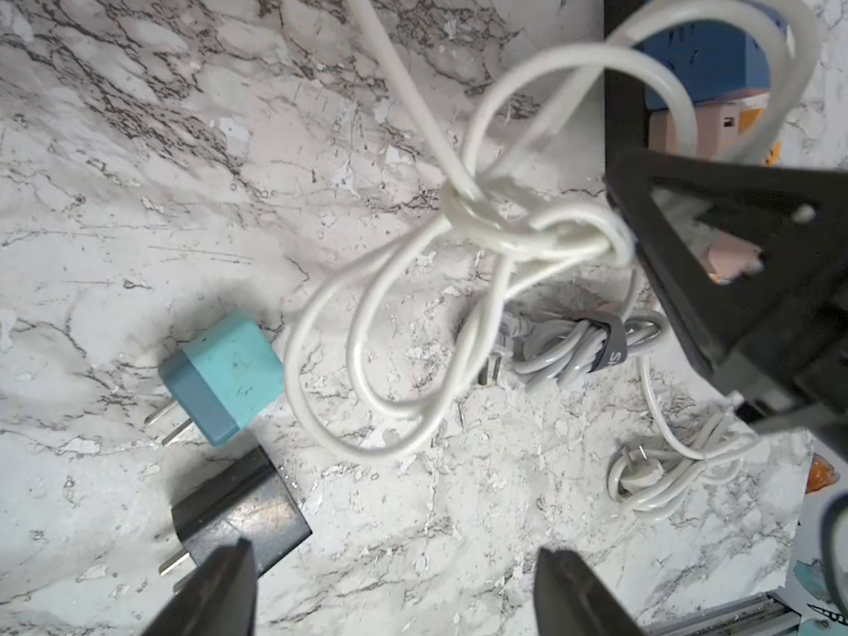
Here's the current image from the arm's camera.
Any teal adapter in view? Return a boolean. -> True
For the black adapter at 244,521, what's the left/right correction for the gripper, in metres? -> 0.070 m left.
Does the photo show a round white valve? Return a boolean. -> False
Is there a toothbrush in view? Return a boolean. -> False
